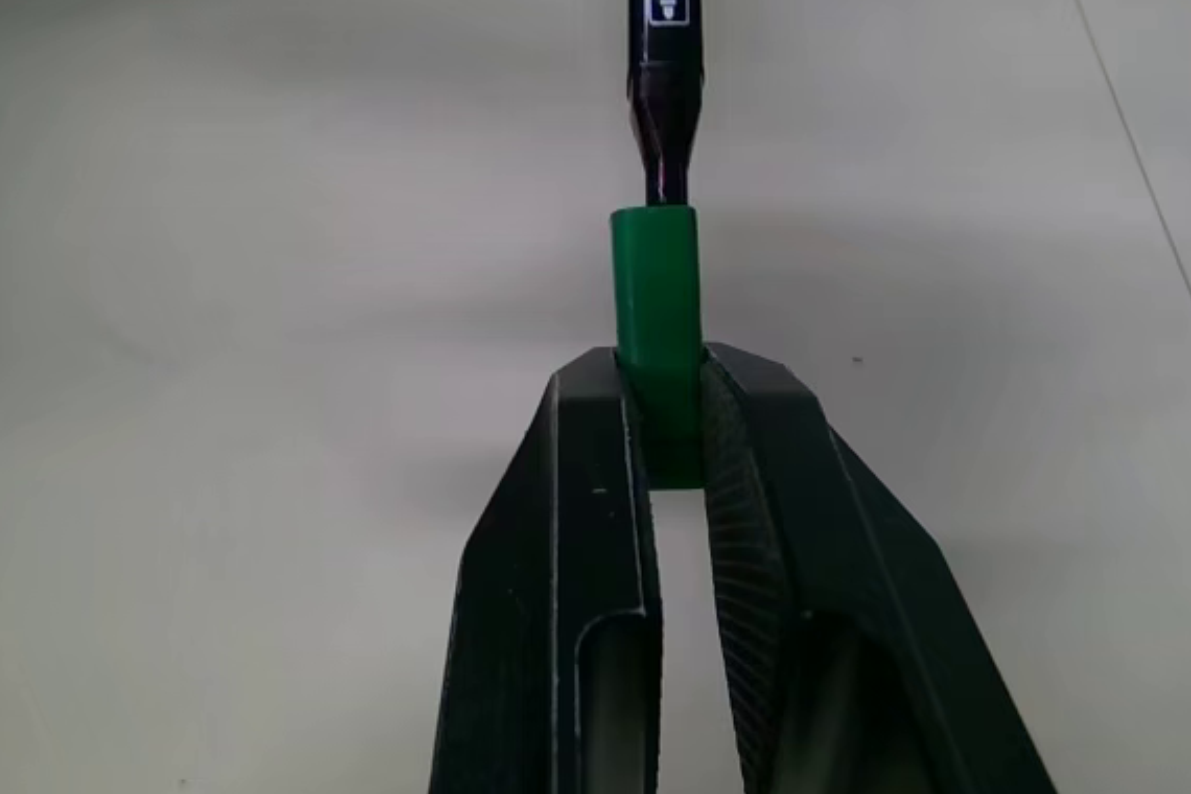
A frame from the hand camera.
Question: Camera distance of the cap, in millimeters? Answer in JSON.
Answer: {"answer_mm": 95}

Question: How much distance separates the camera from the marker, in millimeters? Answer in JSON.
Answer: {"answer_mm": 112}

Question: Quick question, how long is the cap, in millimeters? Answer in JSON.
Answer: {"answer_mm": 33}

